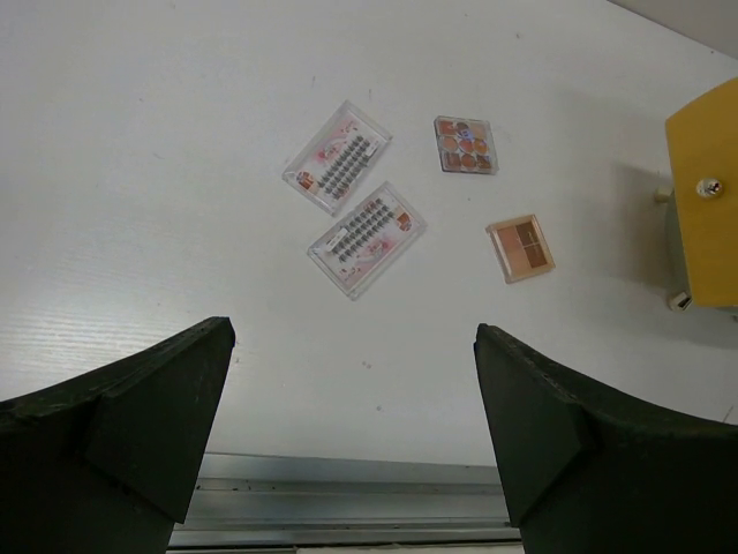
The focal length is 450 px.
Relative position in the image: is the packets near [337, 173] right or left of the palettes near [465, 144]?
left
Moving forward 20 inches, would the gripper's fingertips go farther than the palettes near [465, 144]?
yes
